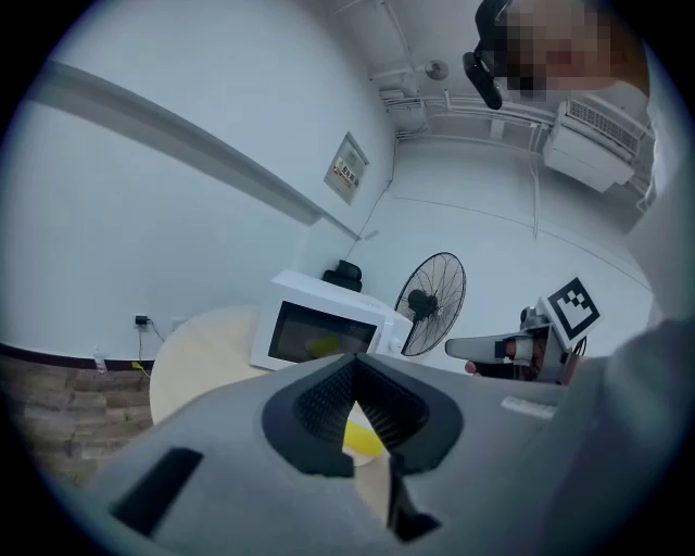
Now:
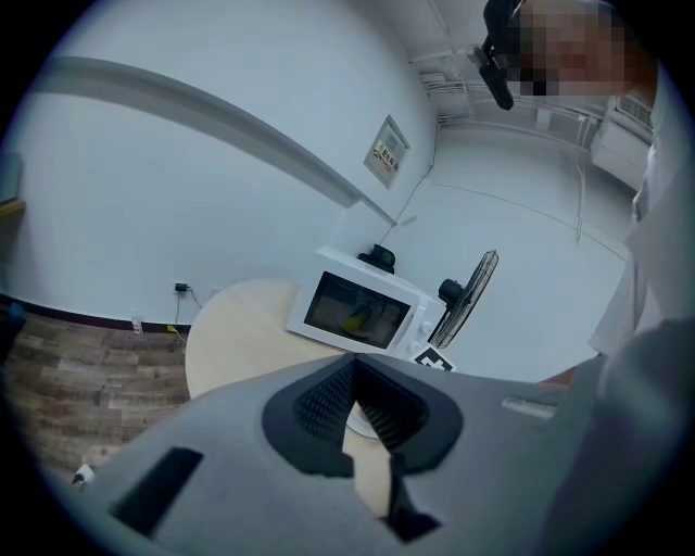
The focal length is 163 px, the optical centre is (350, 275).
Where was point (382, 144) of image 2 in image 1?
[342, 161]
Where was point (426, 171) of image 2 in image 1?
[386, 185]
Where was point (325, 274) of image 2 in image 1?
[284, 303]
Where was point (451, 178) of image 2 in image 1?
[410, 191]
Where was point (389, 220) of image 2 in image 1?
[352, 235]
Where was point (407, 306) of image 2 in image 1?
[374, 327]
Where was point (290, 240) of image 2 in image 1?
[252, 262]
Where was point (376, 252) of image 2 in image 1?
[342, 268]
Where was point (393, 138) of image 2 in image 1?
[353, 154]
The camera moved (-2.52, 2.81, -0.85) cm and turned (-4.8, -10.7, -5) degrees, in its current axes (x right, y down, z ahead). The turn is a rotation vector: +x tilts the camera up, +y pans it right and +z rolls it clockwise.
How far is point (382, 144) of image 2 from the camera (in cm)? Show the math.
In image 1: (342, 161)
Lens distortion: too large to triangulate
Depth ≈ 122.6 cm
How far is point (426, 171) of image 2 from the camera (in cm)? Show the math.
In image 1: (386, 185)
Lens distortion: too large to triangulate
Depth ≈ 176.3 cm
